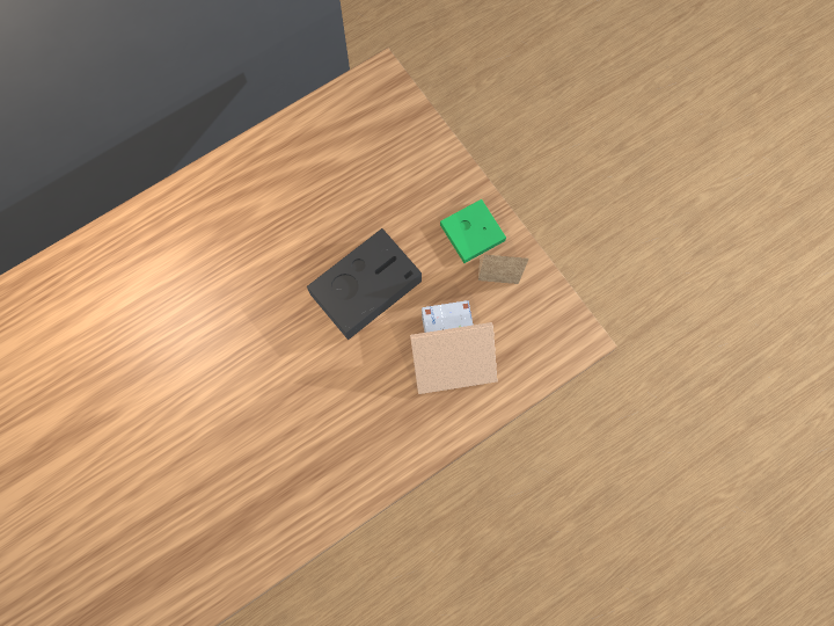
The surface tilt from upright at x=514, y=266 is 0°.
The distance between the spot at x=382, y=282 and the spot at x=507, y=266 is 7.2in.
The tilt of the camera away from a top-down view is 16°.
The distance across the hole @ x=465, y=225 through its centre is 0.7in.
